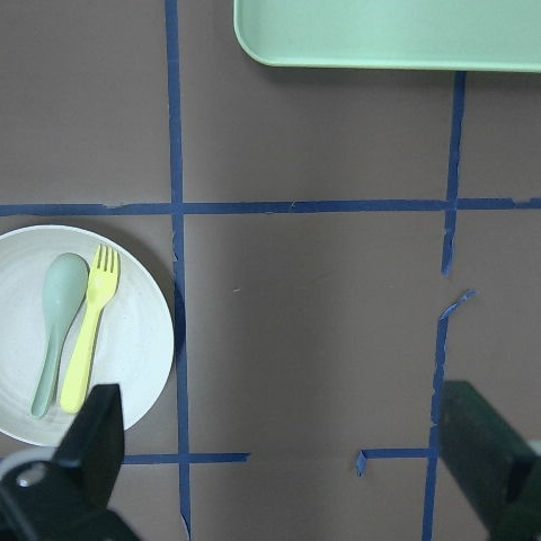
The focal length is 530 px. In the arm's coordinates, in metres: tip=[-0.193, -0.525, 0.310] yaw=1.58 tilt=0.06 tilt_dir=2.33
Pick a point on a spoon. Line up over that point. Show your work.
Spoon: at (65, 281)
Where the gripper would land: (248, 254)
Gap right in the image ≈ -0.156 m
Gap up in the image ≈ -0.018 m
Image right, in the arm's axes = (cos(yaw), sin(yaw)) = (cos(1.58), sin(1.58)) = (-0.009, 1.000)
Image up, in the arm's axes = (-sin(yaw), cos(yaw)) = (-1.000, -0.009)
Move = gap right * image right + gap up * image up = -0.156 * (-0.009, 1.000) + (-0.018) * (-1.000, -0.009) = (0.019, -0.156) m
Target = tip + move = (-0.193, -0.525) + (0.019, -0.156) = (-0.174, -0.681) m
Distance to move = sqrt(0.019^2 + (-0.156)^2) = 0.157 m
Lined up before the move (within 0.02 m)? 0.157 >= 0.02, so no
